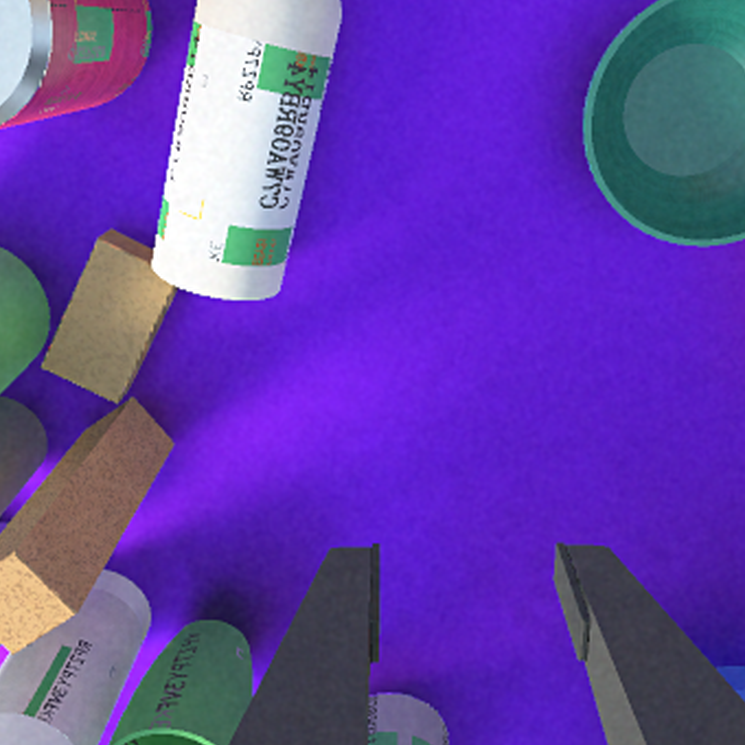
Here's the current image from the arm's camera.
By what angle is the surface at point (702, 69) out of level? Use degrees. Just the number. 0
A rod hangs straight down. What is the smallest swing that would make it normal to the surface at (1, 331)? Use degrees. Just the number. 88
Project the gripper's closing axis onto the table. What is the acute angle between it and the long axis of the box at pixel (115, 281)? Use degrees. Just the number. 62
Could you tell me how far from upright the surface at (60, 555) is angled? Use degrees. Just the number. 0
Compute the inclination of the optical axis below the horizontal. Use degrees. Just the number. 66
